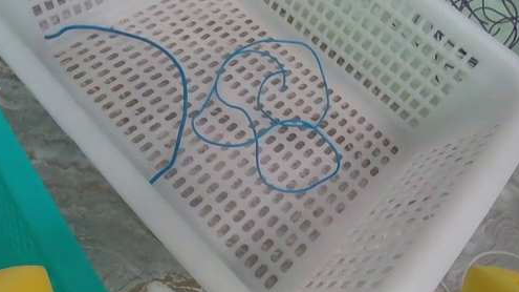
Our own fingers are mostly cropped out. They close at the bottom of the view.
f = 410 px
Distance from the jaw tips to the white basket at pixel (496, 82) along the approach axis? 211 mm
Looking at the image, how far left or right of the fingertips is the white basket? 172 mm right
